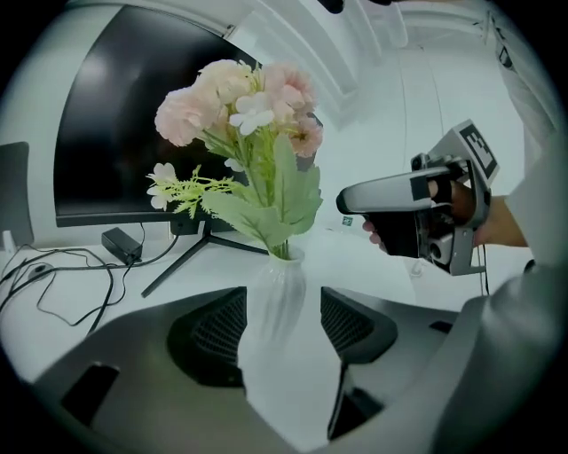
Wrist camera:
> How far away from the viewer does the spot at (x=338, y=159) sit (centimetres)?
roughly 98.9 cm
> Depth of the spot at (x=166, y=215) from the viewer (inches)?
roughly 7.3 in
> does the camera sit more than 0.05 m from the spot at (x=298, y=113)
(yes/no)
yes
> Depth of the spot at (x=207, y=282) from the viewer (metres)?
roughly 0.213 m
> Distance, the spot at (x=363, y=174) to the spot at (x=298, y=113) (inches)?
roughly 40.9 in
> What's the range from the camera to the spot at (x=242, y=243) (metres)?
roughly 0.396 m
